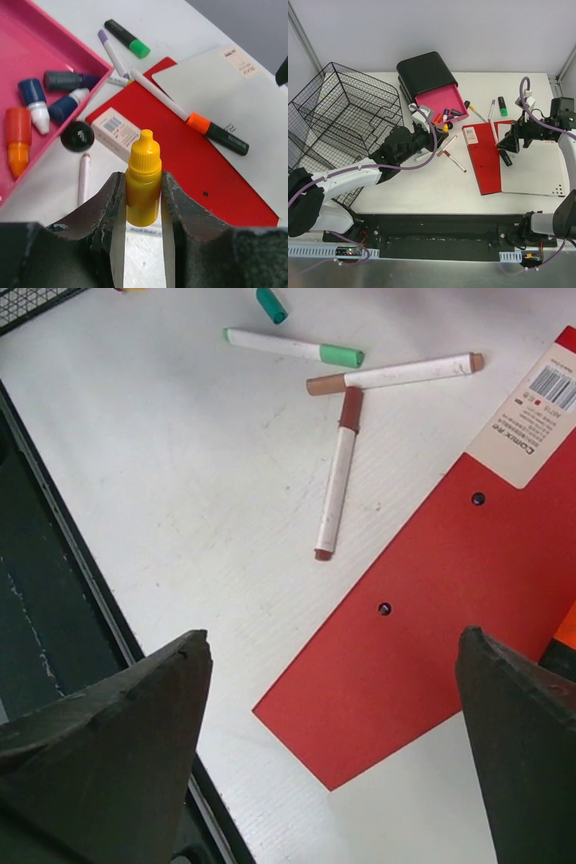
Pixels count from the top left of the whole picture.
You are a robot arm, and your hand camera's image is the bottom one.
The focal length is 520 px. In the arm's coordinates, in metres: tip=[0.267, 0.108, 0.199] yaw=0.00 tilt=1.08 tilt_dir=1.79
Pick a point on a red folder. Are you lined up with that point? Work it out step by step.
Red folder: at (546, 504)
Where the gripper would land if lowered straight down: (444, 652)
Error right in the picture ≈ 0.061 m
Error up in the picture ≈ 0.081 m
Picture right, in the arm's axes = (cos(yaw), sin(yaw)) = (cos(0.00), sin(0.00)) = (1.000, 0.000)
Picture up, in the arm's axes = (-sin(yaw), cos(yaw)) = (0.000, 1.000)
Move = error right · picture right + error up · picture up = 0.061 · (1.000, 0.000) + 0.081 · (0.000, 1.000) = (0.061, 0.081) m
New position = tip + move = (0.267, 0.108) + (0.061, 0.081) = (0.328, 0.189) m
Distance to move = √(0.061² + 0.081²) = 0.101 m
Lined up (within 0.02 m)? 0.101 ≥ 0.02, so no
